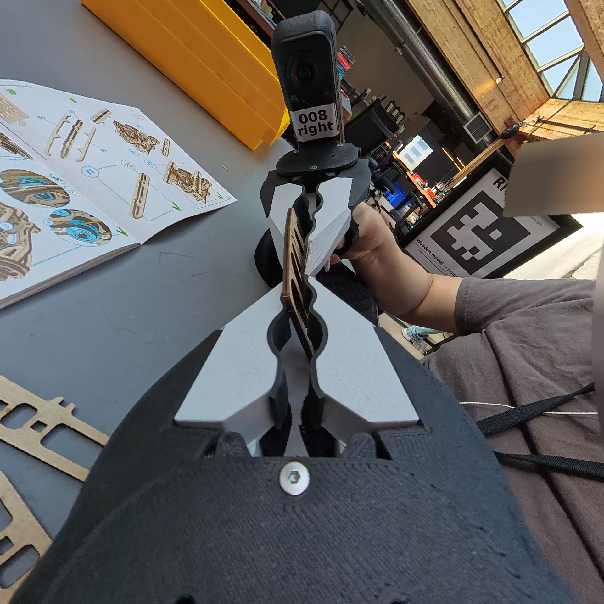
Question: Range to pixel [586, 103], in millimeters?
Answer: 4491 mm

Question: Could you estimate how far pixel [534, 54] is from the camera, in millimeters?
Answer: 4759 mm

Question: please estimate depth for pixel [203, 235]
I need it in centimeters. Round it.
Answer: 24 cm

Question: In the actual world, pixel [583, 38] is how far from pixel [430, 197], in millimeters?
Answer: 2000 mm

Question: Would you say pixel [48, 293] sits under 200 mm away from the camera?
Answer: Yes

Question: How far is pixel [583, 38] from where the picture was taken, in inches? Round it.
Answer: 107 in

